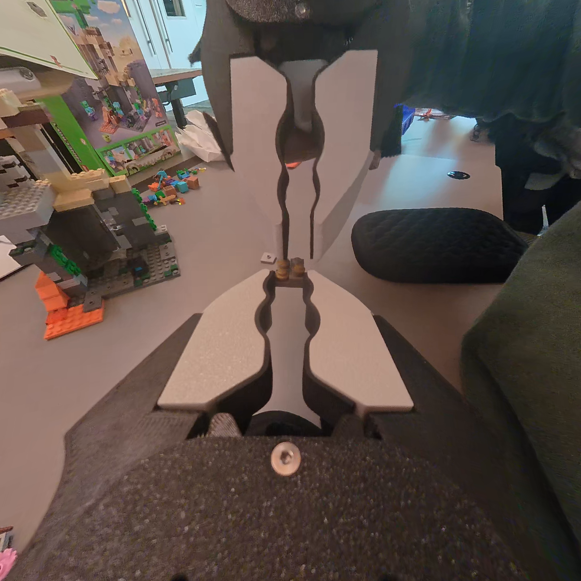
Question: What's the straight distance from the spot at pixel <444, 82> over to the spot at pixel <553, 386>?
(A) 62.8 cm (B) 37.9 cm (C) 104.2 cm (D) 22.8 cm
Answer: (D)

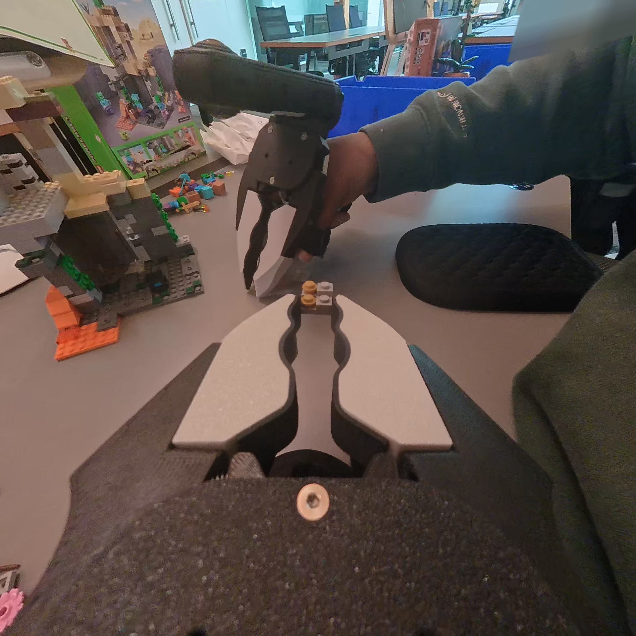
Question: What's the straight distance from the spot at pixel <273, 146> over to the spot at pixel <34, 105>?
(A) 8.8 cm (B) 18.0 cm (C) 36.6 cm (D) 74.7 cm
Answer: (B)

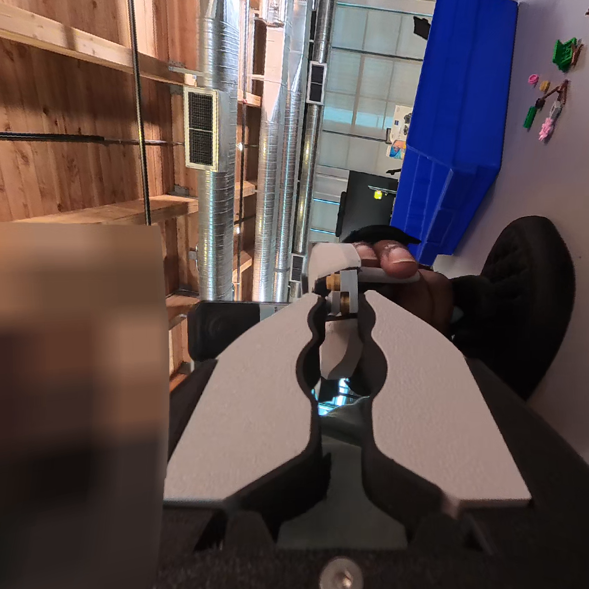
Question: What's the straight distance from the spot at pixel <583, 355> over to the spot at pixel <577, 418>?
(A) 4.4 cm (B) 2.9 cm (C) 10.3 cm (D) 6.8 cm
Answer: (B)

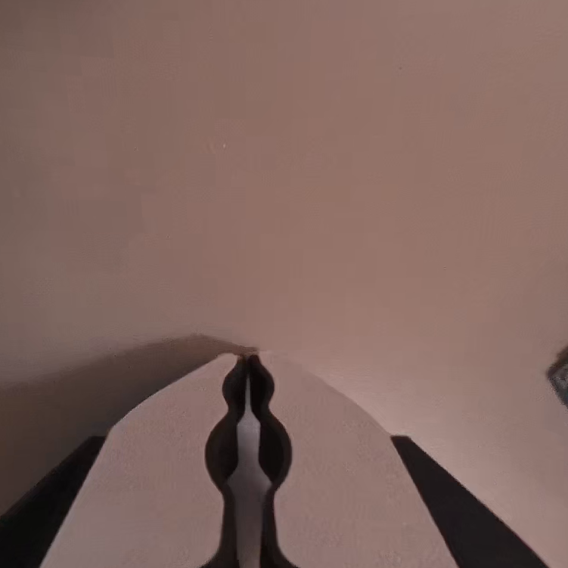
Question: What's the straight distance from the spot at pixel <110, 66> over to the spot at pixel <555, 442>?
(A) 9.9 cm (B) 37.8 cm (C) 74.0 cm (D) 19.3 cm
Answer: (D)

